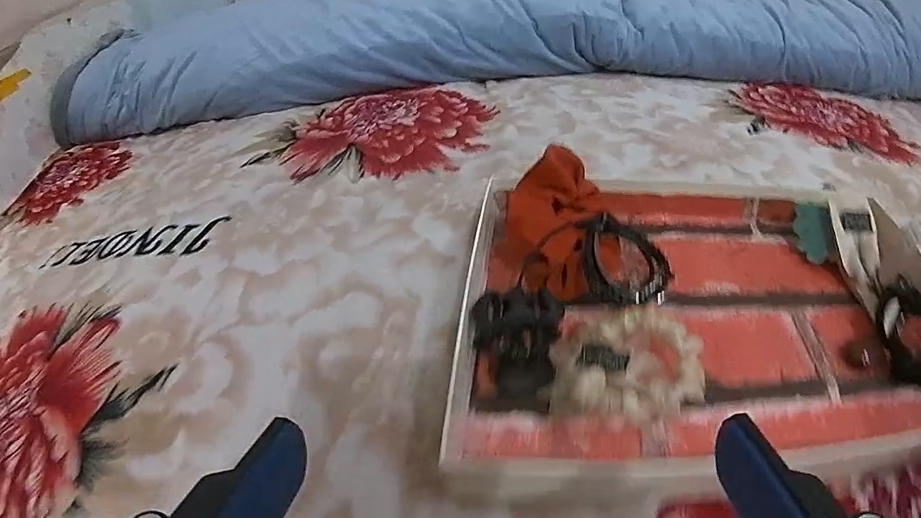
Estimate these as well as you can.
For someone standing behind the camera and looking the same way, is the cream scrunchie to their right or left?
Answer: Right
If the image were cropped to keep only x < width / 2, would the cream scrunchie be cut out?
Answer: Yes
